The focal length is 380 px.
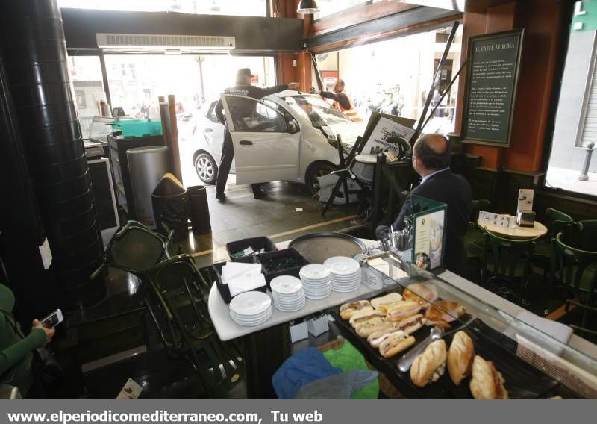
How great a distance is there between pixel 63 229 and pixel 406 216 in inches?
113

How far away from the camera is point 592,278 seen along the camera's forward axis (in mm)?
2844

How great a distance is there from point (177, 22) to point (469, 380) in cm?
915

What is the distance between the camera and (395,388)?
59.8 inches

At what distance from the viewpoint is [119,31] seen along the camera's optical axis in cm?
793

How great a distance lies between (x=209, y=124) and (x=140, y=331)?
4.63 metres

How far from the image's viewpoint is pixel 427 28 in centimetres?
629

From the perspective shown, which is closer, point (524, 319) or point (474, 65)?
point (524, 319)

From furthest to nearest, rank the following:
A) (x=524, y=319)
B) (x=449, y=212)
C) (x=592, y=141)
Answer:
(x=592, y=141), (x=449, y=212), (x=524, y=319)

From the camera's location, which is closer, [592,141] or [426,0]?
[426,0]

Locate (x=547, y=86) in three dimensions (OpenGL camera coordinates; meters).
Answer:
(2.75, 1.38, -4.15)

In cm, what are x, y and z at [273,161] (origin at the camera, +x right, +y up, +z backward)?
(-43, 87, -645)

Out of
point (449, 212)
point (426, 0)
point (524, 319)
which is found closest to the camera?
point (524, 319)

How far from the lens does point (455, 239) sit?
98.3 inches

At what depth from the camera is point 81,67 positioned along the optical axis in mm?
7941

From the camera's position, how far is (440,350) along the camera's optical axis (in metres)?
1.51

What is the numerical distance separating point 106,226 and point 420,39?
10.1 meters

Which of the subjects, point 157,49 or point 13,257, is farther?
point 157,49

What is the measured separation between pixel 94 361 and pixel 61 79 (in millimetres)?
2403

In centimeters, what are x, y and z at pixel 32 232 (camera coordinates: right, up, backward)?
(-206, -16, -290)

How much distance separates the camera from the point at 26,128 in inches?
118

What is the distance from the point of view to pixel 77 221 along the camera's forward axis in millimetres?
3312

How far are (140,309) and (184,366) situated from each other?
0.70 metres
